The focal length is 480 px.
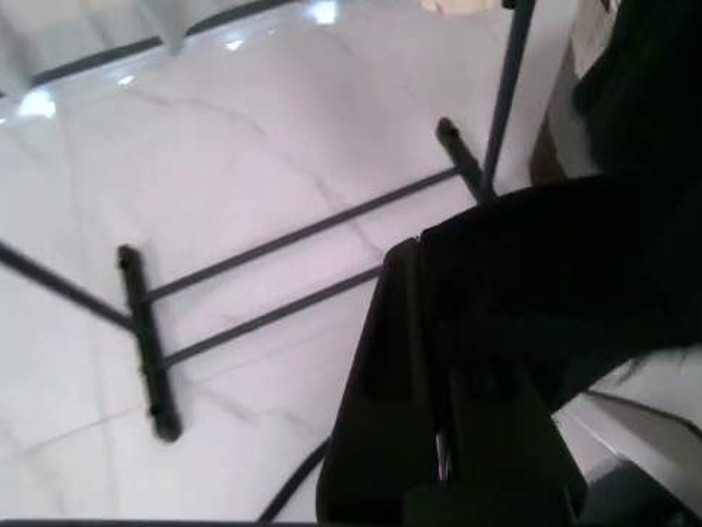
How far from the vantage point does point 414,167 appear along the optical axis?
1036 mm

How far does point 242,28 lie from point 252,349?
0.866 metres

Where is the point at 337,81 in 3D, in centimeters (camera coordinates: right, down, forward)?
(-3.2, -44.3, 116.4)

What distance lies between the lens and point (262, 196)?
3.435 ft

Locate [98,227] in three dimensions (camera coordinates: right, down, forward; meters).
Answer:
(-0.543, -0.077, 1.061)

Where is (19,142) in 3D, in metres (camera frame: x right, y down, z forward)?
(-0.795, -0.291, 1.191)

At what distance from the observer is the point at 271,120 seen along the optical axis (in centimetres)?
113.4

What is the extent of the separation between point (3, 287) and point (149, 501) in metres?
0.555

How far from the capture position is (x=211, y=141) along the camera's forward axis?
1127 mm

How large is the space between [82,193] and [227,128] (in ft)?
1.161

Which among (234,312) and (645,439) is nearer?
(645,439)

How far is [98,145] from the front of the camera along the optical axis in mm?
1159

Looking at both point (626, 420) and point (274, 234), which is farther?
point (274, 234)

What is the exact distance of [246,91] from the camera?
1.180m

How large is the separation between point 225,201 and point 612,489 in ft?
2.853

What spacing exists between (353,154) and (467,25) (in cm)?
48.0

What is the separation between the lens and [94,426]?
2.879 ft

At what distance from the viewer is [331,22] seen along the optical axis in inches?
49.27

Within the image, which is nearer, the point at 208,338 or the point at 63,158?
the point at 208,338

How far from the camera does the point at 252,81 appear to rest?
119.2cm

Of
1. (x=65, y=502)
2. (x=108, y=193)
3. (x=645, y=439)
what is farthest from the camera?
(x=108, y=193)

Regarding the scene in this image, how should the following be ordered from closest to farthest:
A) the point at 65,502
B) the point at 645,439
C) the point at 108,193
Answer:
the point at 645,439
the point at 65,502
the point at 108,193

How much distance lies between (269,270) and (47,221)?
525 millimetres
